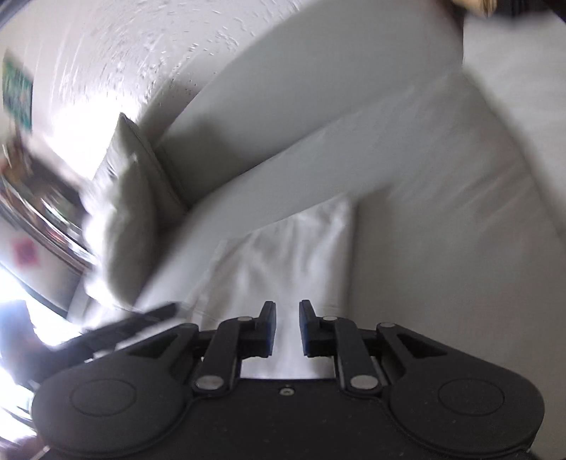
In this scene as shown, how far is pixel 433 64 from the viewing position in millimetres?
312

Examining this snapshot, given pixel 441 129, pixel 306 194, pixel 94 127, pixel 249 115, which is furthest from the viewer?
pixel 94 127

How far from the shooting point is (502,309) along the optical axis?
12.3 cm

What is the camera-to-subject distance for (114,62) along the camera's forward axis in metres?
0.567

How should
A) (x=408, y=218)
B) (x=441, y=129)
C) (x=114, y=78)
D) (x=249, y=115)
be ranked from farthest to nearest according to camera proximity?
(x=114, y=78) → (x=249, y=115) → (x=441, y=129) → (x=408, y=218)

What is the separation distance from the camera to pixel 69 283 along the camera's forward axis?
1.952m

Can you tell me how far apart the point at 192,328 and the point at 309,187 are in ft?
1.053

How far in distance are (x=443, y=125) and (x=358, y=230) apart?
18.4cm

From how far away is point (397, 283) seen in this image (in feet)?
0.638

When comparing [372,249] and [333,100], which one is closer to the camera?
[372,249]

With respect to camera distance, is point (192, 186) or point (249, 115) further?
point (192, 186)

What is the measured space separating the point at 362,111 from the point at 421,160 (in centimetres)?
21.2

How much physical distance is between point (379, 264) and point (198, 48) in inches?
27.68

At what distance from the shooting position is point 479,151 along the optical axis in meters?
0.215

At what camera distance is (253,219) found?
1.433ft

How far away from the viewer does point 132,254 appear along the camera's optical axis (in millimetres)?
653

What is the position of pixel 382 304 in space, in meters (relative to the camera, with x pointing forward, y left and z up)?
(0.191, -0.072, -0.046)

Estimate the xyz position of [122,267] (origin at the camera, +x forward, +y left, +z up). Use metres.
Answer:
(0.642, 0.475, -0.064)

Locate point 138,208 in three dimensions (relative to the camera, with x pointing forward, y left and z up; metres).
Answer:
(0.663, 0.432, 0.103)

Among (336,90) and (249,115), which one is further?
(249,115)

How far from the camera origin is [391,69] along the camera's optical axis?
353 millimetres

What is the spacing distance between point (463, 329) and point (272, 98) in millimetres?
523

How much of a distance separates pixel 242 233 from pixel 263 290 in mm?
166
